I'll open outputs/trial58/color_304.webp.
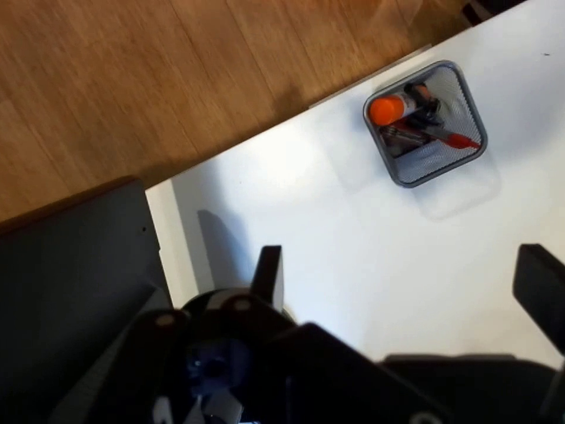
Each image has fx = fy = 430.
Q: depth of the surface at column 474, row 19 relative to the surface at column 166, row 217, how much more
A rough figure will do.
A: About 54 cm.
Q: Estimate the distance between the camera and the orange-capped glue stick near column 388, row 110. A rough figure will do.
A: Roughly 41 cm.
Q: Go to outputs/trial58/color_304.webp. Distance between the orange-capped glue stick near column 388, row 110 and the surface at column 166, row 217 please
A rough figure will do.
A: The distance is about 31 cm.
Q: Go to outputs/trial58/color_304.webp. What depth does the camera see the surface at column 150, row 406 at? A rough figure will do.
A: Looks like 8 cm.
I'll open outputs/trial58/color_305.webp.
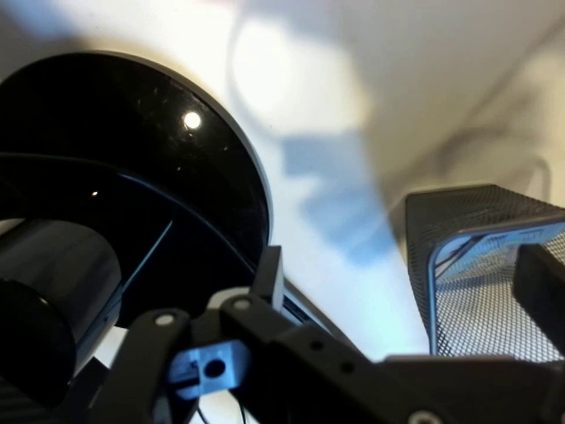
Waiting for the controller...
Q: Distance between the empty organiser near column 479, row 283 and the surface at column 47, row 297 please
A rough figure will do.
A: roughly 29 cm
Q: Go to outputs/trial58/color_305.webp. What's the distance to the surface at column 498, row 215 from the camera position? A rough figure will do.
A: Maybe 23 cm.
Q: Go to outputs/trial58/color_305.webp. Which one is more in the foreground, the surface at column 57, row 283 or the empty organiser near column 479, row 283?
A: Pretty sure it's the surface at column 57, row 283.
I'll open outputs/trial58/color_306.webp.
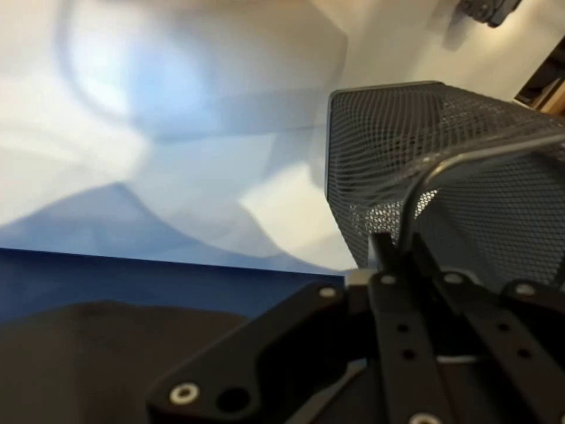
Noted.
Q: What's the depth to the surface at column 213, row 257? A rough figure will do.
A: 40 cm.
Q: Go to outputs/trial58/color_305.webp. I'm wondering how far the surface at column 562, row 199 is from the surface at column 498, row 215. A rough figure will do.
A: Around 13 cm, point to point.
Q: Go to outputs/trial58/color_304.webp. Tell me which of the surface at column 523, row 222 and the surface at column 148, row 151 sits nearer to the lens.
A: the surface at column 523, row 222
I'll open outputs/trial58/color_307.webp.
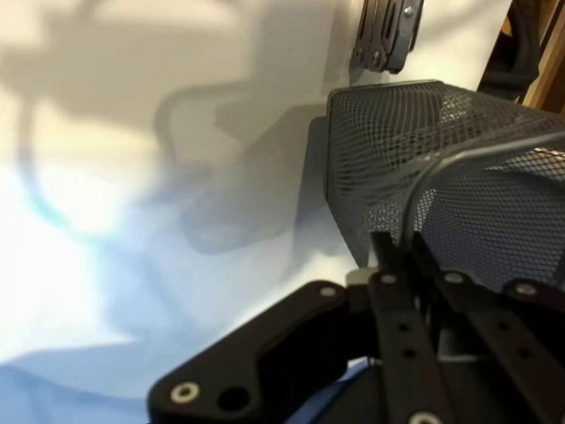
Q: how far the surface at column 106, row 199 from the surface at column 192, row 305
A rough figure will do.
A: Around 10 cm.
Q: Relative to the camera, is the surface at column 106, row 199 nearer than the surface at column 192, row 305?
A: yes
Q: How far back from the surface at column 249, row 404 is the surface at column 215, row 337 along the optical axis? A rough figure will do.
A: The surface at column 215, row 337 sits 23 cm further back.
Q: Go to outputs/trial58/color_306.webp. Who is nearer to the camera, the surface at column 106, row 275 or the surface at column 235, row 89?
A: Looks like the surface at column 235, row 89.
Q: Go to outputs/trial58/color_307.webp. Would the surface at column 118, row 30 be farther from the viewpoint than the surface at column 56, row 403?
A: no
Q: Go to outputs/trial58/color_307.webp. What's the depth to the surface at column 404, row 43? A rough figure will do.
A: Around 22 cm.
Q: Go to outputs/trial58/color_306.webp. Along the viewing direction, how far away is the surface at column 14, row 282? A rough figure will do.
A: Roughly 35 cm from the viewpoint.
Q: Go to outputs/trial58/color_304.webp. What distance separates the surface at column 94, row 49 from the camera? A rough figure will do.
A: 126 cm from the camera.
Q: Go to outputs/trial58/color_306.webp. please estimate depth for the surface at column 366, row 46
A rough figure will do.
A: Approximately 29 cm.
